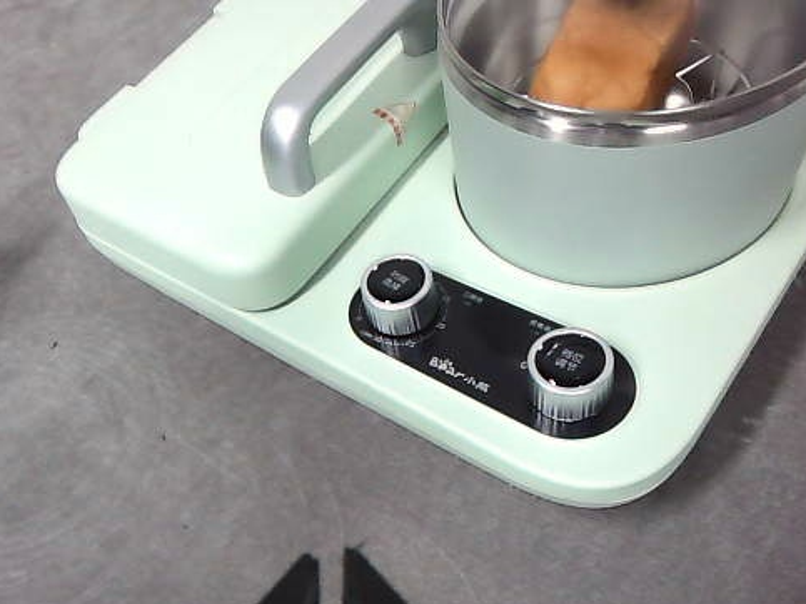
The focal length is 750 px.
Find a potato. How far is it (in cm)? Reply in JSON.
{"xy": [608, 49], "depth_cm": 30.2}
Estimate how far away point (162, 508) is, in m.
0.391
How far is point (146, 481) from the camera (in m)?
0.403
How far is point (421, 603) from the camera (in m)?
0.335
